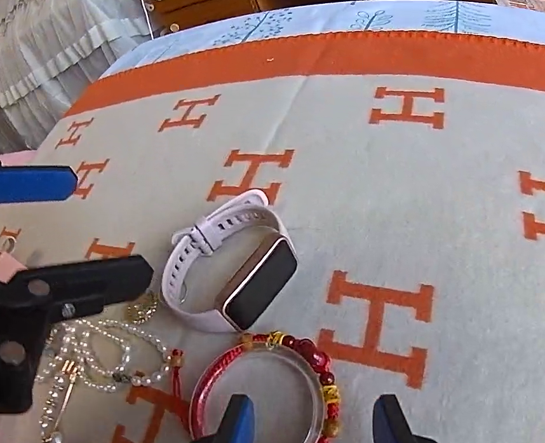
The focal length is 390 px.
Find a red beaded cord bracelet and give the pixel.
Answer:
[321,365]

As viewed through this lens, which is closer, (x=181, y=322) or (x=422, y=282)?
(x=422, y=282)

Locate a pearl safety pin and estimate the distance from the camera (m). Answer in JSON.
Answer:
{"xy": [58, 400], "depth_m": 0.181}

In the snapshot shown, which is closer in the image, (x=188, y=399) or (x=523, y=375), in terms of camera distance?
(x=523, y=375)

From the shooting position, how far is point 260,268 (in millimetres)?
158

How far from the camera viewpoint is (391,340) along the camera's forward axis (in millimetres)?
143

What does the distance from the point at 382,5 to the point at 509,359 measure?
366 millimetres

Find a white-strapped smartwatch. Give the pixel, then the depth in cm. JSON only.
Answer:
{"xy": [229, 254], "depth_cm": 19.9}

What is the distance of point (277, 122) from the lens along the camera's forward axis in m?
0.26

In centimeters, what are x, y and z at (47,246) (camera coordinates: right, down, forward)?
(-18.1, 1.1, 27.5)

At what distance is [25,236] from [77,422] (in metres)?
0.20

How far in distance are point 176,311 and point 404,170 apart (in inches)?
5.31

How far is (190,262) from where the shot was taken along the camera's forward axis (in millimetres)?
201

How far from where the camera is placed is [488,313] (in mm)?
136

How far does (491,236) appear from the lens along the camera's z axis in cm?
15.6

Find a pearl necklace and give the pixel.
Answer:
(102, 349)

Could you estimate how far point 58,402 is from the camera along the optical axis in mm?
180

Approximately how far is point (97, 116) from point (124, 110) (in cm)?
4.6

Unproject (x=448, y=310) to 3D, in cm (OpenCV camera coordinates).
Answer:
(7.1, 3.4, 14.3)

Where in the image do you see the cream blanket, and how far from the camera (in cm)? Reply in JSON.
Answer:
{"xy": [502, 311], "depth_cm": 13.4}

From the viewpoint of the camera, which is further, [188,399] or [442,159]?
[442,159]

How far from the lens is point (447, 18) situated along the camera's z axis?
30.4cm
